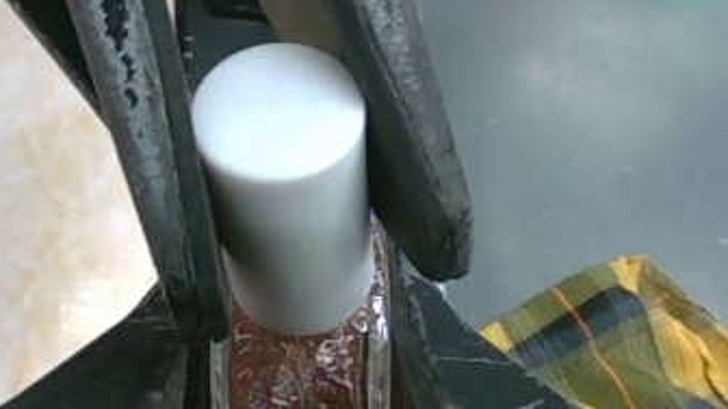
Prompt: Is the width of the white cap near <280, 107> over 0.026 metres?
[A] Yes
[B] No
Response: B

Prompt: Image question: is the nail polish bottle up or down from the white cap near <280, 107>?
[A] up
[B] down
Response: B

